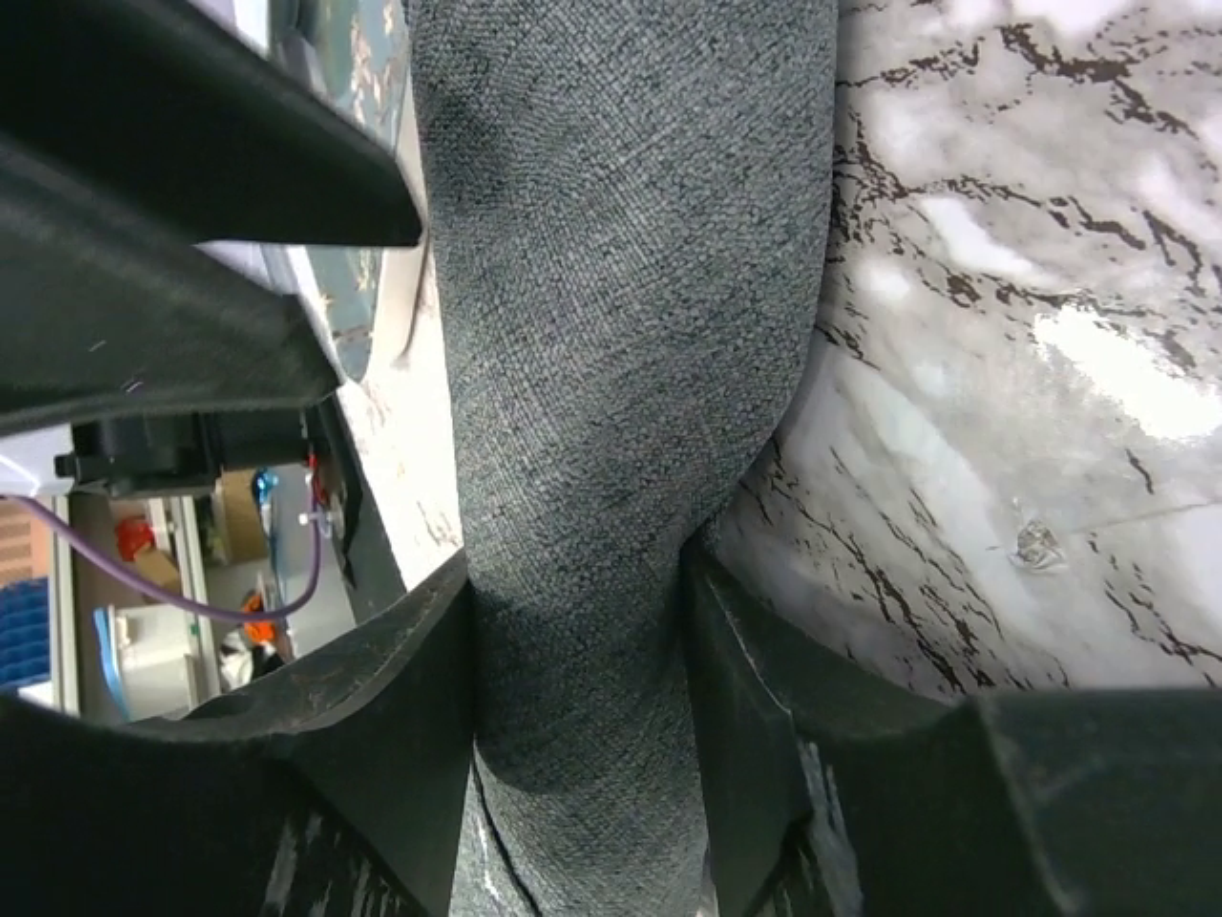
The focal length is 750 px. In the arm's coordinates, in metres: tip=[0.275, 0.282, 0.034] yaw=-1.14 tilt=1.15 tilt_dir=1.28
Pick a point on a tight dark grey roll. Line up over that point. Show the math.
Tight dark grey roll: pixel (631, 153)
Where the gripper would land: (680, 541)
Error right in the picture: about 0.038 m, ignoring height (the point only appears left of the landing spot because of the viewpoint)
Error up in the picture: about 0.069 m
Picture right, in the arm's axes = (cos(yaw), sin(yaw)) = (cos(-1.14), sin(-1.14)) = (0.418, -0.909)
Picture up, in the arm's axes = (-sin(yaw), cos(yaw)) = (0.909, 0.418)
Move = error right * picture right + error up * picture up = 0.038 * (0.418, -0.909) + 0.069 * (0.909, 0.418) = (0.079, -0.006) m
New position = tip + move = (0.275, 0.282) + (0.079, -0.006) = (0.354, 0.276) m
Length of the move = sqrt(0.079^2 + (-0.006)^2) = 0.079 m
Lined up before the move (within 0.02 m)? 0.079 >= 0.02, so no
